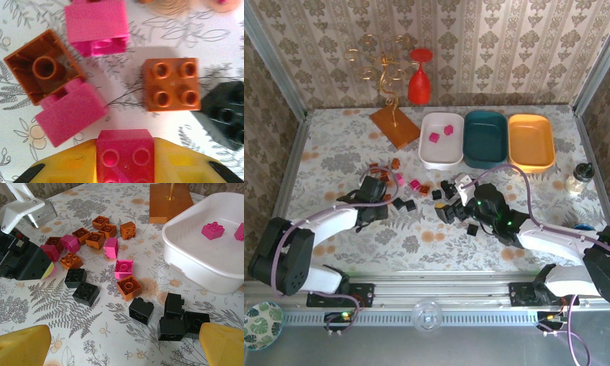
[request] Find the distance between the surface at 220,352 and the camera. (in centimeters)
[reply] ~7.6cm
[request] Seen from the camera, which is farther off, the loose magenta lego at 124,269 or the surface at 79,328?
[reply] The loose magenta lego at 124,269
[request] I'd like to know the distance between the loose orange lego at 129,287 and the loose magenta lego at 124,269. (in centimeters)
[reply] ~4.2cm
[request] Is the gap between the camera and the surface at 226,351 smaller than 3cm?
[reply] No
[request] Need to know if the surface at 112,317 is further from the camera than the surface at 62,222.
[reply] No
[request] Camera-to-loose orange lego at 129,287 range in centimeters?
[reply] ~25.7cm
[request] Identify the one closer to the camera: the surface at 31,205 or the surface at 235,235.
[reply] The surface at 31,205
